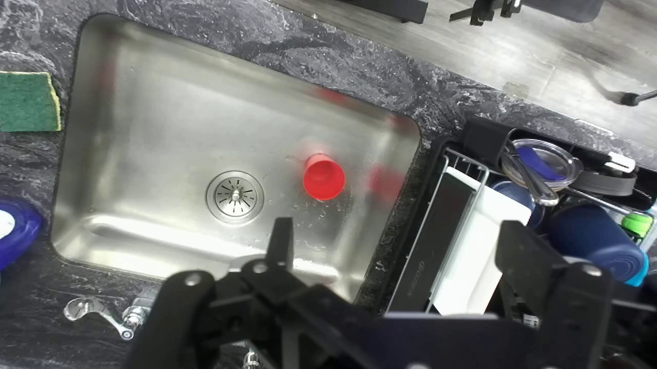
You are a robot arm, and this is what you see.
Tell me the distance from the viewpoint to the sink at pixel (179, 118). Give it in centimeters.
68.5 cm
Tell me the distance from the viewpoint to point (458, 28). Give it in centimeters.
151.4 cm
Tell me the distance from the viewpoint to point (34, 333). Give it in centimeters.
66.3 cm
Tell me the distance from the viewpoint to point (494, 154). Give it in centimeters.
48.4 cm
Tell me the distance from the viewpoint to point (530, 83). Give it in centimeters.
165.1 cm
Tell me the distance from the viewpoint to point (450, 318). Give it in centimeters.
9.7 cm
